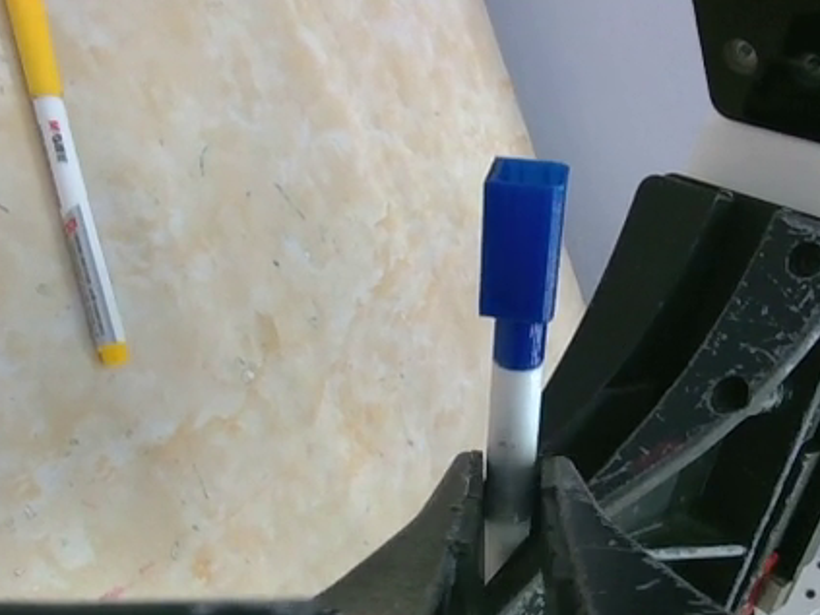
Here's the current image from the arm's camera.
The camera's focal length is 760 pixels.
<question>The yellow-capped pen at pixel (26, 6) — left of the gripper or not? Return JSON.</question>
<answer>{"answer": true}</answer>
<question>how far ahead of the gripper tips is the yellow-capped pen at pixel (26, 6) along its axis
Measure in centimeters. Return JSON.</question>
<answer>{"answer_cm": 19.3}</answer>
